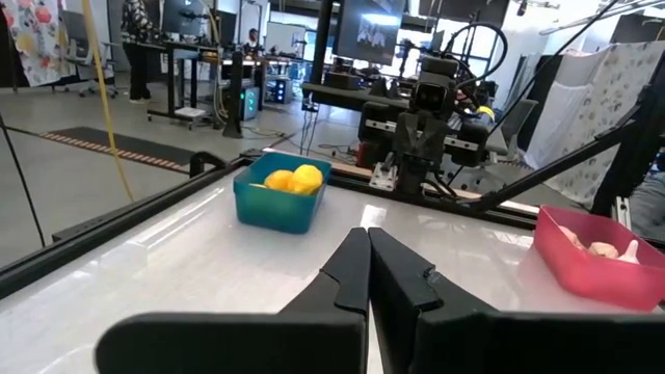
Farther one, the spot at (24, 296) or the spot at (619, 50)? Answer in a sentence.
Depth comparison of the spot at (24, 296) and the spot at (619, 50): the farther is the spot at (619, 50).

What depth does the camera see the spot at (265, 105) at? Use feet. Answer in a sentence.
In camera coordinates, the spot at (265, 105) has a depth of 17 feet.

Okay, the spot at (297, 289) versus the spot at (402, 341): which one's closer to the camera? Answer in a sentence.
Between the spot at (297, 289) and the spot at (402, 341), the one that comes first in depth is the spot at (402, 341).

Which object has the greater depth, the spot at (51, 149) or the spot at (352, 97)? Answer in a sentence.
Between the spot at (51, 149) and the spot at (352, 97), the more distant from the lens is the spot at (51, 149).

